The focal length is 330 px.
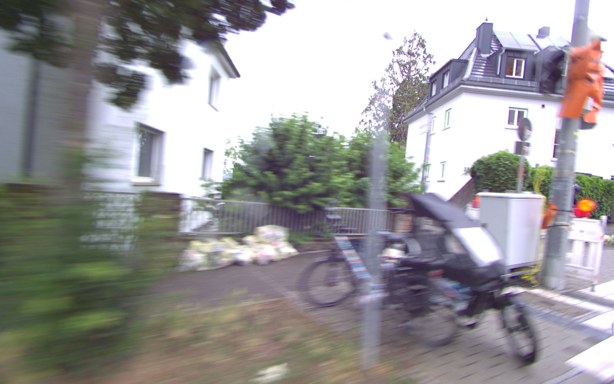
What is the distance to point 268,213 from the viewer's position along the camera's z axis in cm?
692

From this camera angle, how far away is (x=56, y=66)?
6.61ft

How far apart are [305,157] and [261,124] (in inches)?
52.8

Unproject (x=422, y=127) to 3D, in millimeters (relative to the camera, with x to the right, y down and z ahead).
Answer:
(3165, -1679, 9119)

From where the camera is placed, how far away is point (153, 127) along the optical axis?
8.82 m

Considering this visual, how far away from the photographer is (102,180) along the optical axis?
199cm

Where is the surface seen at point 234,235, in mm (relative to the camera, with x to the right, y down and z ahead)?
(-1356, 772, 6231)

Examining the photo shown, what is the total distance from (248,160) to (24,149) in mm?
3861

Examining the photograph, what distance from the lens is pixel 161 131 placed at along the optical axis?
904 centimetres

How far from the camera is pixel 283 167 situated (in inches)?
269

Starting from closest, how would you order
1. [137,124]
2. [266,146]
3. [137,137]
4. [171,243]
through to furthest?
[171,243], [266,146], [137,124], [137,137]

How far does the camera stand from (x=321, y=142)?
7.69 metres

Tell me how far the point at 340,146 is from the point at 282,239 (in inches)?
114

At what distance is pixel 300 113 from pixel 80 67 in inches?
213

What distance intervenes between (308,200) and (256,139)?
5.81ft

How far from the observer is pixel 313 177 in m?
7.27

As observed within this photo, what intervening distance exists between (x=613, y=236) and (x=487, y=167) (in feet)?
12.7

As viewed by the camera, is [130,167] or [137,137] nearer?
[130,167]

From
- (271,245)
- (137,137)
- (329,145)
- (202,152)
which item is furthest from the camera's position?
(202,152)

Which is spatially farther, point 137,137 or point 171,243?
point 137,137

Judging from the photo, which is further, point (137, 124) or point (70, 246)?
point (137, 124)

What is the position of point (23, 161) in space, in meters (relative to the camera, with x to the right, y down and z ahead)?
(-4.76, -0.49, 5.58)

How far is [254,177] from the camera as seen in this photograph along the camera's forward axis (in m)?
7.32
